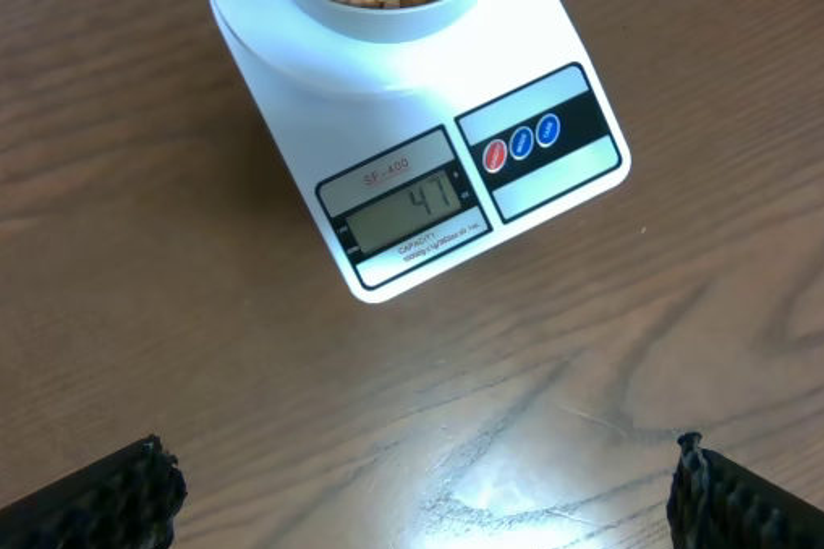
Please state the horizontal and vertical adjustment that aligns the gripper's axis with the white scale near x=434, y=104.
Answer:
Right: 2mm, then up: 43mm
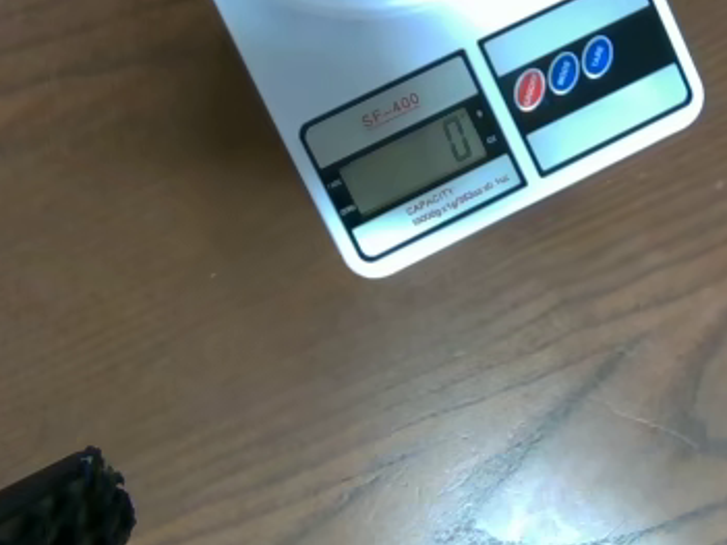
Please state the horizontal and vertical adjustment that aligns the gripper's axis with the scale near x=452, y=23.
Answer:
Right: 2mm, then up: 43mm
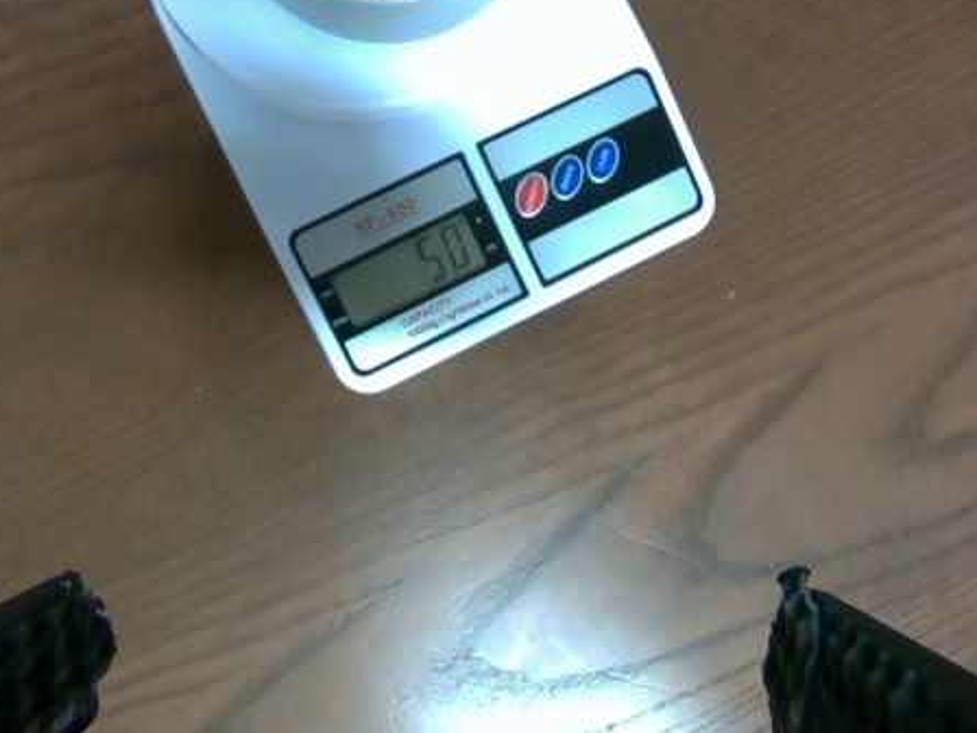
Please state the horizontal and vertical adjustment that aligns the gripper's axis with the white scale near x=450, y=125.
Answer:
Right: 2mm, then up: 43mm
